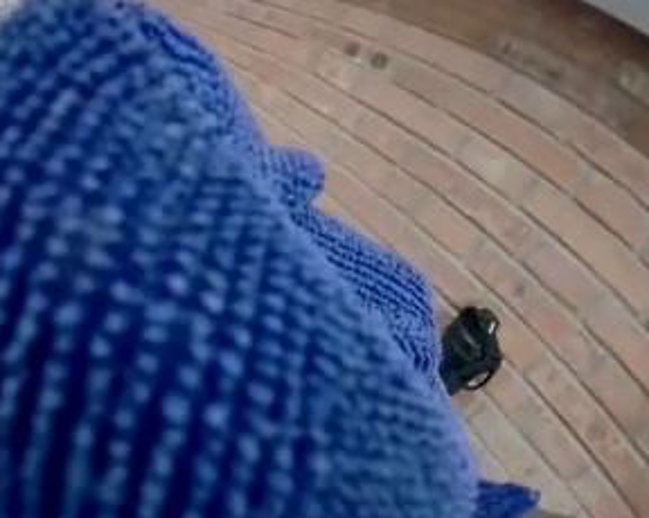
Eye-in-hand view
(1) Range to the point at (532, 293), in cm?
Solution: About 47.3 cm.
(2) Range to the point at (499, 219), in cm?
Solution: About 50.2 cm.
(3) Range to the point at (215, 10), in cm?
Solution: About 89.9 cm.
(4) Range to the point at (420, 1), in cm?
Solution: About 55.9 cm.
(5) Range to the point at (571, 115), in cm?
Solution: About 43.7 cm.
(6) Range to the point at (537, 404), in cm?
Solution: About 46.1 cm.
